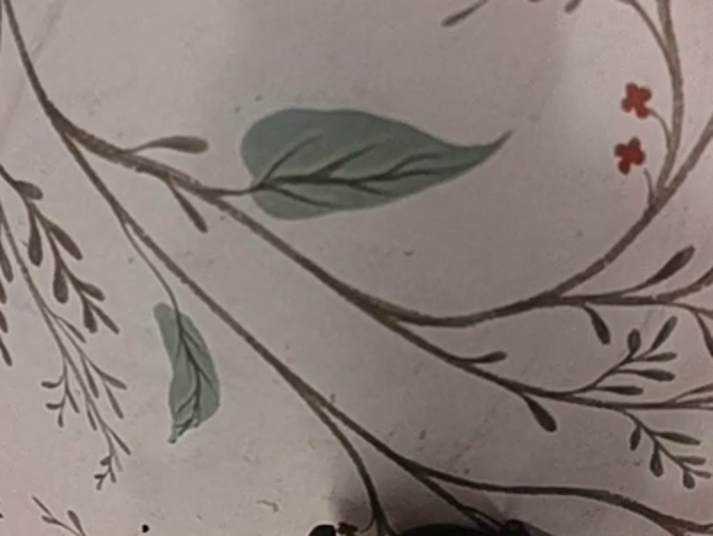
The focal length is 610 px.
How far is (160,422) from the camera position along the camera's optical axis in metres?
0.098

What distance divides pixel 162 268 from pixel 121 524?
65mm

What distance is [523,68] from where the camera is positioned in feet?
0.210

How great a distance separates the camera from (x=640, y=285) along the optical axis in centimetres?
7.1

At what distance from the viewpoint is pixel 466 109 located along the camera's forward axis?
0.221ft

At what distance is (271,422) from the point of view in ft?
0.303

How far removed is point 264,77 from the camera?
7.0 cm

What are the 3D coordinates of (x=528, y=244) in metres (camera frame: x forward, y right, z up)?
(0.072, 0.021, 0.003)

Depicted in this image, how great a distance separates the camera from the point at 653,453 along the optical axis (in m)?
0.081

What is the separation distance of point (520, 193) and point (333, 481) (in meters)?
0.055

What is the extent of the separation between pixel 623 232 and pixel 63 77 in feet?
0.255

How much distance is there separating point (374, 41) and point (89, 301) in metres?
0.059

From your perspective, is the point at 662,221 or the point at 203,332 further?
the point at 203,332

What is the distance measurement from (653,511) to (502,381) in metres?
0.038

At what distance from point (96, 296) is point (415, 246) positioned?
0.051 meters

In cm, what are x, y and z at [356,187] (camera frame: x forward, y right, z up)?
(7.4, 0.0, 1.0)

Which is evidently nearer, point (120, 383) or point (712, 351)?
point (712, 351)

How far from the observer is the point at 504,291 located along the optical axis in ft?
0.248

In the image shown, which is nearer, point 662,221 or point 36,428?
point 662,221

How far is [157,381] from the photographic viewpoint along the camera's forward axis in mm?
94

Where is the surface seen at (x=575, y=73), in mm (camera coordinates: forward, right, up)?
(63, 24, 22)
